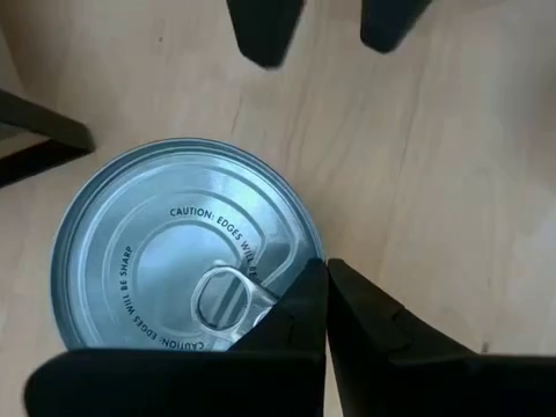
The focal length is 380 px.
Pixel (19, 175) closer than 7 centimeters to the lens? No.
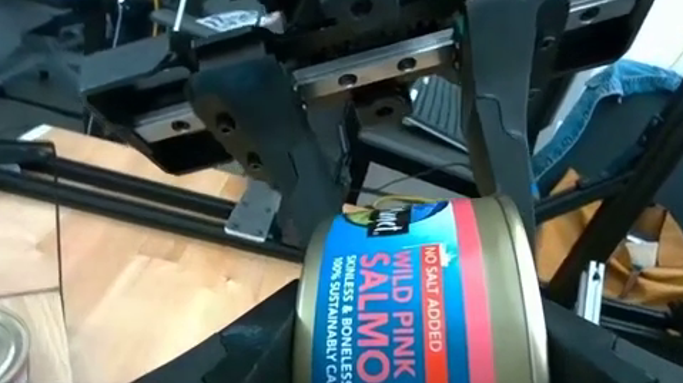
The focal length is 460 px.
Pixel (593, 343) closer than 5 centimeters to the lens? No.
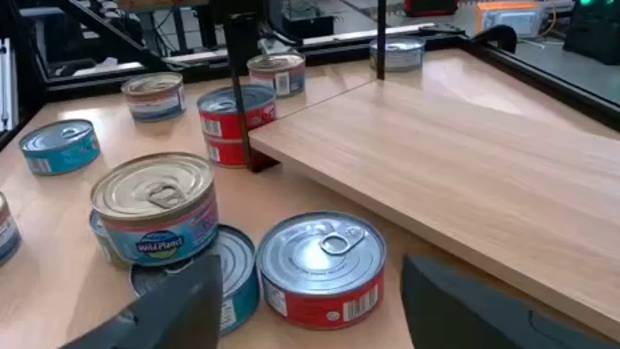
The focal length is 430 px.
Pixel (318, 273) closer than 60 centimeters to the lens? Yes.
